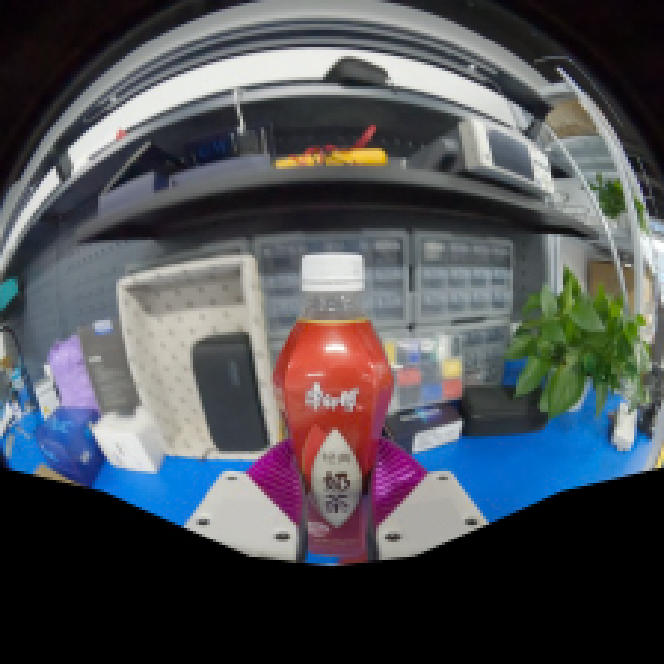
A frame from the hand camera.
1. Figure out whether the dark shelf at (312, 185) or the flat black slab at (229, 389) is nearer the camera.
the dark shelf
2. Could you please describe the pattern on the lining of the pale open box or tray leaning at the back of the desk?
It has small dark spots scattered over a pale background.
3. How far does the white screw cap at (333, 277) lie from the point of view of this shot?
95mm
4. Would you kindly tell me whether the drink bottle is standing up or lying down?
Standing upright
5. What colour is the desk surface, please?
Bright blue
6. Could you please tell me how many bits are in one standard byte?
Eight bits
